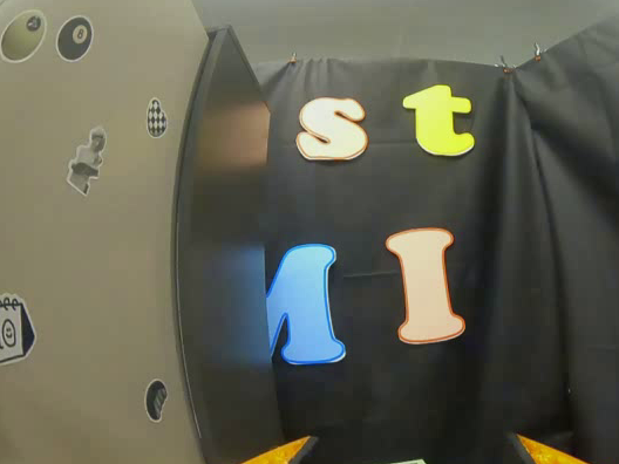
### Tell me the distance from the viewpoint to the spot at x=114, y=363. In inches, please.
10.3 in

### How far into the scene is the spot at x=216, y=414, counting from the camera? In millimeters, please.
385 mm

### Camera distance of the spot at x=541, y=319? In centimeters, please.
66.9 cm

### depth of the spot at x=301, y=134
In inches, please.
36.3 in

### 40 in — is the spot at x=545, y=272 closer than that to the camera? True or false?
true

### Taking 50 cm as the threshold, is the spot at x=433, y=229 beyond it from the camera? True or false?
true

